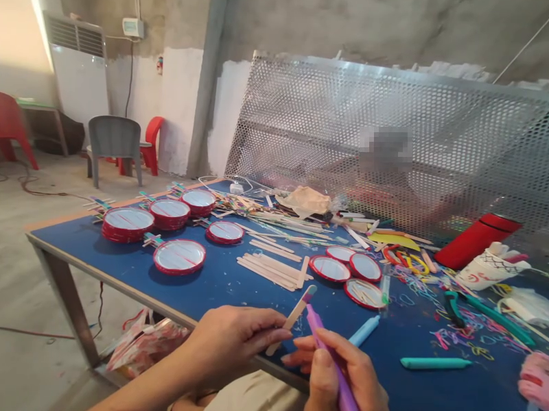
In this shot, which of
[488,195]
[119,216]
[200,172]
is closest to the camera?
[119,216]

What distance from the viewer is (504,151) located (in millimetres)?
1348

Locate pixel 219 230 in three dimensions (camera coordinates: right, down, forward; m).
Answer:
(-0.108, 0.066, 0.414)

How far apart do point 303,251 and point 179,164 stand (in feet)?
8.76

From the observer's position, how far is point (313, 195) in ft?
2.13

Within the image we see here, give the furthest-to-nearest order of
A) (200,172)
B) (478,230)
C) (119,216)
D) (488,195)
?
(200,172)
(488,195)
(478,230)
(119,216)

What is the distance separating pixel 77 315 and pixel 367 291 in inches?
26.80

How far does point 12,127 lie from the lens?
5.053ft

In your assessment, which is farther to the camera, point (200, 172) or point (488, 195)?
point (200, 172)

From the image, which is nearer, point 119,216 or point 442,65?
point 119,216

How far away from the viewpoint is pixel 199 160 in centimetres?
260.9

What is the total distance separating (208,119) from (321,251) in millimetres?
2544

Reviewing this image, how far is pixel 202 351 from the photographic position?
18.5cm

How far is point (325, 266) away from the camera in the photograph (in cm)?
40.5

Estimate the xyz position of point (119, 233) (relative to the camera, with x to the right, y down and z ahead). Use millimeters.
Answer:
(-243, 59, 322)

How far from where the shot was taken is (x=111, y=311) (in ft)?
3.23

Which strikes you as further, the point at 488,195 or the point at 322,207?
the point at 488,195

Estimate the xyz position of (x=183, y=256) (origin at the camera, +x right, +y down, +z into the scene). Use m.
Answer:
(-0.134, 0.100, 0.309)

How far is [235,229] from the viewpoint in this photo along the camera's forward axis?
0.44 metres

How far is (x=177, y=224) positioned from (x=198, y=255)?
0.12 metres

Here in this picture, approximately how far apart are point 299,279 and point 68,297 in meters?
0.51

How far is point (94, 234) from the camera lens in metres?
0.34

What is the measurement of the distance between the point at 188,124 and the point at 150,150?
1.861 ft
